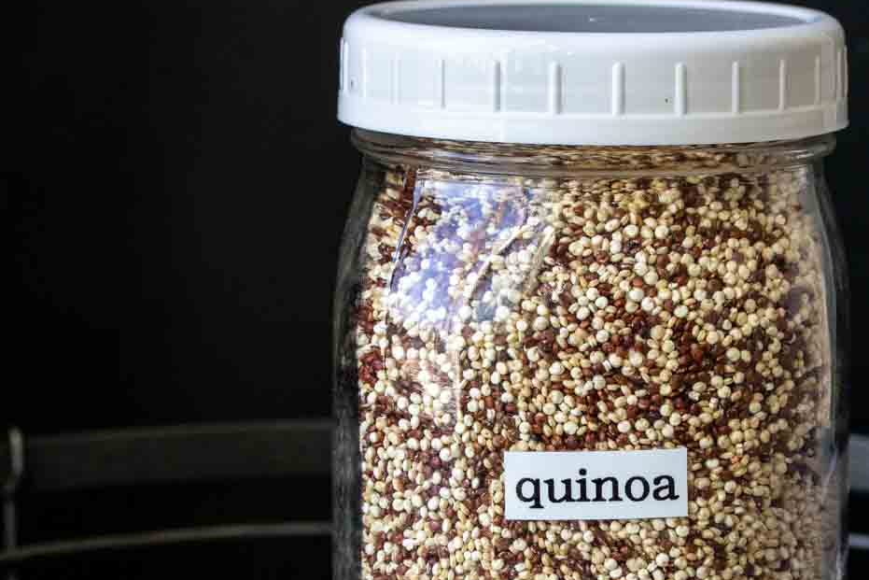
**Question:** Distance of the glass jar from the lens?
A. 58.8 centimeters
B. 103.9 centimeters
**Answer:** A.

**Question:** What's the distance from my viewpoint to the quinoa label?
A. 58.9 centimeters
B. 7.2 centimeters
C. 29.3 centimeters
D. 14.5 centimeters
**Answer:** A.

**Question:** What is the length of the quinoa label at its widest or tallest, whichever is longer?
A. 6.7 centimeters
B. 13.7 centimeters
C. 3.3 centimeters
D. 28.0 centimeters
**Answer:** C.

